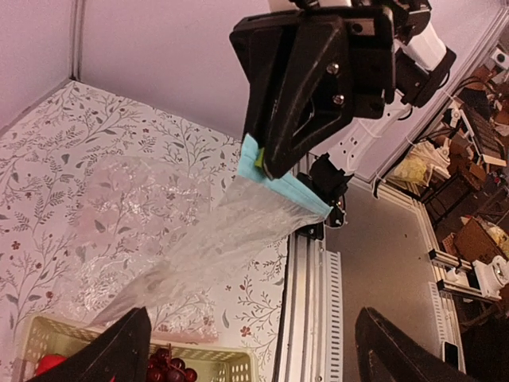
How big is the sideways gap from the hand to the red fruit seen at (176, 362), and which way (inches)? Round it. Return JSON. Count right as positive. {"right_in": -4}
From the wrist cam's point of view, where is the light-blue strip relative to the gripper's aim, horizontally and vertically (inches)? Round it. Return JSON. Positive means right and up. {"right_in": 1, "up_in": 1}
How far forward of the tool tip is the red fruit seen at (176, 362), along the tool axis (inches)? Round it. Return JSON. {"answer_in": 4}
